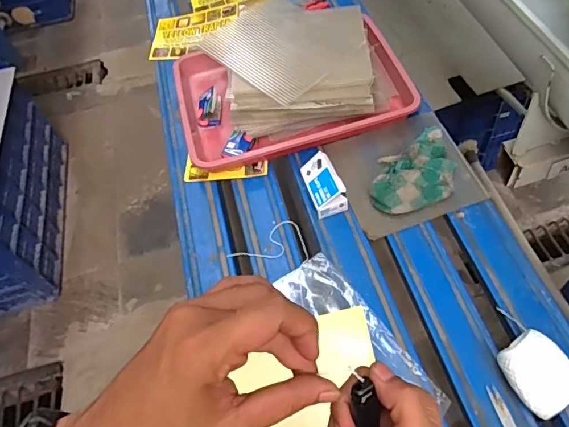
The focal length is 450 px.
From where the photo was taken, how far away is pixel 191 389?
0.225m

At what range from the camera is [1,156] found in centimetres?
148.0

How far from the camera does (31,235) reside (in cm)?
159.3

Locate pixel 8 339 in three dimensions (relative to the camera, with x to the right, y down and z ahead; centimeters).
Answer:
(-91.8, 41.6, 163.8)

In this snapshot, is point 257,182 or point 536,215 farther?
point 536,215

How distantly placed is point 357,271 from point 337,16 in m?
0.491

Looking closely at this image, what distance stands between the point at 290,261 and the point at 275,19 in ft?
1.620

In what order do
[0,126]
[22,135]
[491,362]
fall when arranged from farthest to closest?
[22,135] → [0,126] → [491,362]

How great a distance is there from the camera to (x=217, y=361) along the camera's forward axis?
225 mm

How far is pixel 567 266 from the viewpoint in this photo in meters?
1.439

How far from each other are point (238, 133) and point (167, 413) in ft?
2.102

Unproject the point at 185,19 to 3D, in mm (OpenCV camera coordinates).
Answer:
(-225, -444, 1039)

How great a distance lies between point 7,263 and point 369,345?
1268mm

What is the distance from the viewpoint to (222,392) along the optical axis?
241 mm

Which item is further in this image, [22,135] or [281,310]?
[22,135]

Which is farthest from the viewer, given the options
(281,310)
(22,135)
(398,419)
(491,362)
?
(22,135)

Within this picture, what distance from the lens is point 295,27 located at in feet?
2.787

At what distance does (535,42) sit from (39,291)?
63.24 inches

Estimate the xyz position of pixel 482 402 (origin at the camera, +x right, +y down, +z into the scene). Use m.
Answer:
(0.246, 0.234, 0.555)

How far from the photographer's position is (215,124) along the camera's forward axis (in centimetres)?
85.6

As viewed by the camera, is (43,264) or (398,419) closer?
(398,419)

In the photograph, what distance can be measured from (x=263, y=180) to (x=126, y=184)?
1.236 m

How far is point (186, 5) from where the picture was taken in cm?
110.4
